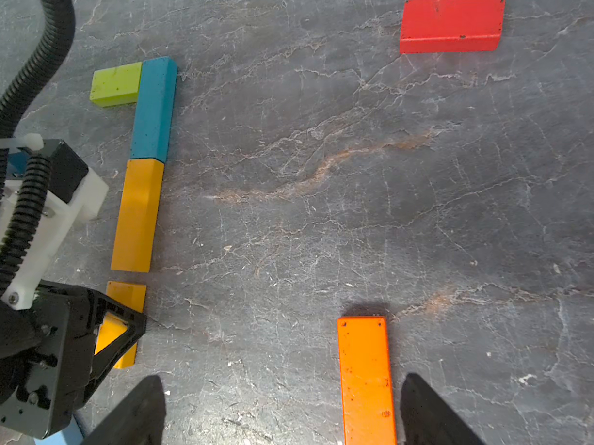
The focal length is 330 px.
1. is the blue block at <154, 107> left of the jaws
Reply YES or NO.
YES
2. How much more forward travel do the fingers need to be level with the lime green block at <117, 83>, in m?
0.267 m
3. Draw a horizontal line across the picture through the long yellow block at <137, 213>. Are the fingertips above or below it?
below
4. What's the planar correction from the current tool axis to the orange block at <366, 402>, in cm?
4.8 cm to the right and 9.0 cm down
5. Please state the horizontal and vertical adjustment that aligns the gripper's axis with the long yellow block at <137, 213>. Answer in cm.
12.6 cm to the left and 3.4 cm down
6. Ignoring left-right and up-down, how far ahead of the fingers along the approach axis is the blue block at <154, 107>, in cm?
23.5 cm
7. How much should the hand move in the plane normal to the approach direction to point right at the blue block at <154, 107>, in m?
0.117 m to the left and 0.039 m up
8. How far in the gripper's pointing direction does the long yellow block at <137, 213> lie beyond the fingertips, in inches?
7.3 in
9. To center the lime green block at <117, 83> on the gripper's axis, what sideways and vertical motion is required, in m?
0.162 m to the left and 0.055 m up
